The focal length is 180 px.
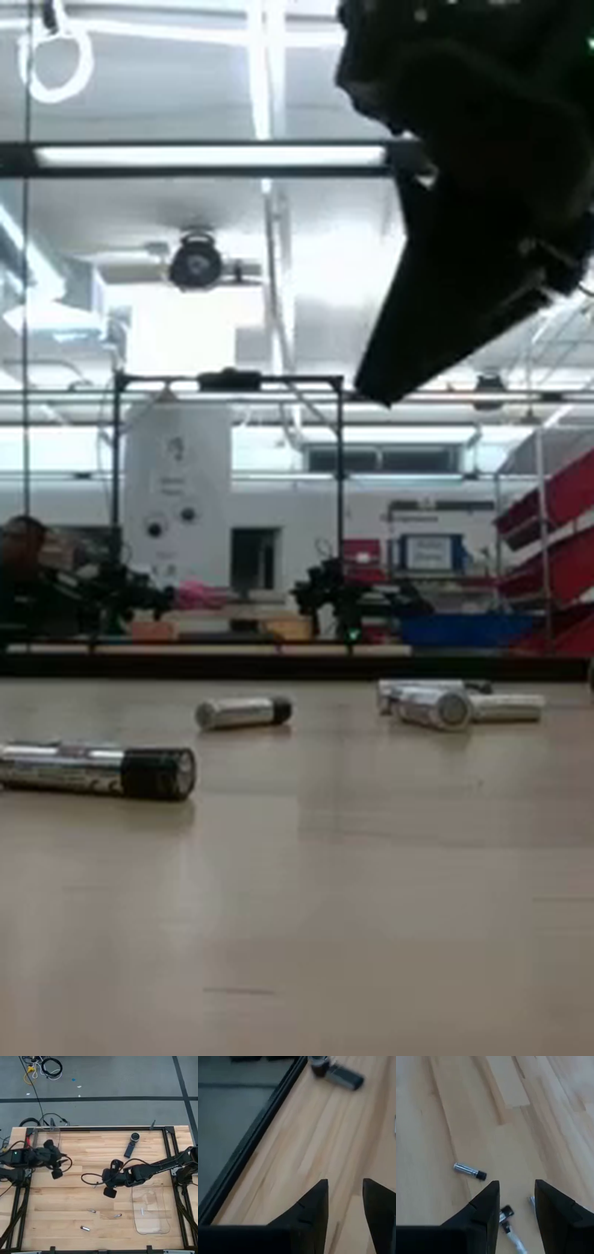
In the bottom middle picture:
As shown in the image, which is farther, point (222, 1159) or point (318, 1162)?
point (222, 1159)

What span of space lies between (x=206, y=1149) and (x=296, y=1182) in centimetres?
181.7

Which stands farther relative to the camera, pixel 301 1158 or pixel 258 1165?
pixel 258 1165

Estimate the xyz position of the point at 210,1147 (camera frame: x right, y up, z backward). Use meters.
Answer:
(-0.849, 0.073, -1.934)

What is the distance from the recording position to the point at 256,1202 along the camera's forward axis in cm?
36.2

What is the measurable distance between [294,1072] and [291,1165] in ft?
1.043

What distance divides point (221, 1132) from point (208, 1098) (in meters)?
0.800

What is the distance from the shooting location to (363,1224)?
0.263 metres

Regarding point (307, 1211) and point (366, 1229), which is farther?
point (366, 1229)

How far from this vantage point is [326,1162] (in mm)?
349

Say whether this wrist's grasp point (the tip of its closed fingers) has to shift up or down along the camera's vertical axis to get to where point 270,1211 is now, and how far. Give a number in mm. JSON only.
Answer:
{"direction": "down", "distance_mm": 85}

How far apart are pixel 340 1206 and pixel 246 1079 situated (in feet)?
8.217

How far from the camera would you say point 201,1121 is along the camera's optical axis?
226.3 centimetres

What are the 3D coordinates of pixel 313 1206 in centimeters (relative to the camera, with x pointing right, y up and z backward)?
(0.7, -2.0, -7.0)

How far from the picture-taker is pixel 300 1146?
15.63 inches

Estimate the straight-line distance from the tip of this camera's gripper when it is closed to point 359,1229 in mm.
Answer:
195

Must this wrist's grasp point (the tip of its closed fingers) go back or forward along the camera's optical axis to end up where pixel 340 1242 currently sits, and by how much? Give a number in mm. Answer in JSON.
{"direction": "forward", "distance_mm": 157}

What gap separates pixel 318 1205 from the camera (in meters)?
0.071

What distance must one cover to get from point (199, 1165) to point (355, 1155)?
5.979 feet

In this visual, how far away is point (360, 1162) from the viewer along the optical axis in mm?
321

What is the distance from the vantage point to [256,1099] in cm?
212.0

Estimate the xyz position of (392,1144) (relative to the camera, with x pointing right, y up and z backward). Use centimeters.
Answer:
(18.2, 2.1, -31.4)

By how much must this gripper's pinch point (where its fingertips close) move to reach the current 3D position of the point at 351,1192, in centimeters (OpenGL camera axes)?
(6.7, -4.4, -19.2)

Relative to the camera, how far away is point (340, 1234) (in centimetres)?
26.9

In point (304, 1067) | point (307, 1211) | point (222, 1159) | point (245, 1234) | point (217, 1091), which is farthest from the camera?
point (217, 1091)

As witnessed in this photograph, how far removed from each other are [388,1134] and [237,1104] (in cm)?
211.9

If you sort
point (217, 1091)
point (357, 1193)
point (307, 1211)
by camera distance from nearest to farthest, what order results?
point (307, 1211) → point (357, 1193) → point (217, 1091)
